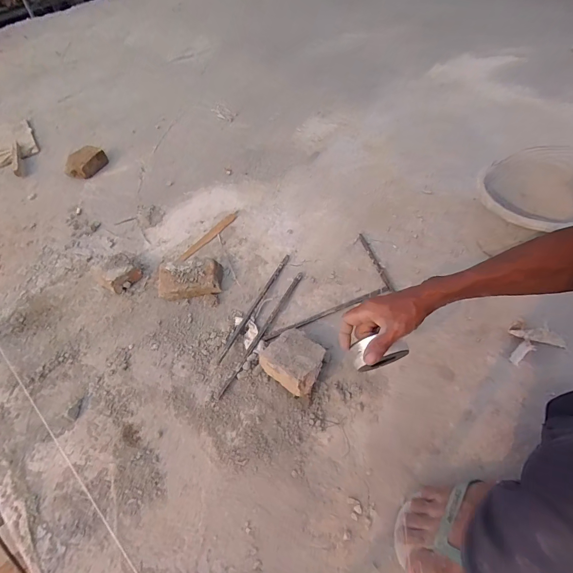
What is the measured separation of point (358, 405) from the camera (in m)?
0.658

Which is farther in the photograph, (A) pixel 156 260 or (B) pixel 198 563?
(A) pixel 156 260

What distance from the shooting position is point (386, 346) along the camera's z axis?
1.639 ft

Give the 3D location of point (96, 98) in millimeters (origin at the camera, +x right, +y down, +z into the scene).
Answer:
(-817, -809, 1499)

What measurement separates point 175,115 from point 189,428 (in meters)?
1.214

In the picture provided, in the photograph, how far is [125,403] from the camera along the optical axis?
694mm

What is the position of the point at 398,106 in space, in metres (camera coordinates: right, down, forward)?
(0.392, -0.628, 1.221)

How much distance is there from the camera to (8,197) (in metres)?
1.135

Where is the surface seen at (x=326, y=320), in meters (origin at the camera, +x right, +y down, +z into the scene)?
(0.089, 0.075, 0.771)

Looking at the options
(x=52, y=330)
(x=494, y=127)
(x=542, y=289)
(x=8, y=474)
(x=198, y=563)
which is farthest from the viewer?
(x=494, y=127)

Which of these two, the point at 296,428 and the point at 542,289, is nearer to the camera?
the point at 542,289

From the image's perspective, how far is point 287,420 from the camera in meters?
0.650

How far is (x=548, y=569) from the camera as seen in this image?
180 millimetres

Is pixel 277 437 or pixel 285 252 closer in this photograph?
pixel 277 437

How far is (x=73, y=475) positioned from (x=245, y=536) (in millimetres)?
328

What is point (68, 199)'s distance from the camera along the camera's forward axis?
1.095 m

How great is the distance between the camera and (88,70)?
1.648 m

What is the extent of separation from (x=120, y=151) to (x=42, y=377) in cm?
83.4

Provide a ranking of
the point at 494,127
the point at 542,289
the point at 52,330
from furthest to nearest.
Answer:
the point at 494,127 → the point at 52,330 → the point at 542,289

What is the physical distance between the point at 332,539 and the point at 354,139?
3.568 feet

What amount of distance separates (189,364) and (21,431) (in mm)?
333

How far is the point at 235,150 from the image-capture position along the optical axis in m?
1.155

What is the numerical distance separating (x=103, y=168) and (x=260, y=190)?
0.563 metres
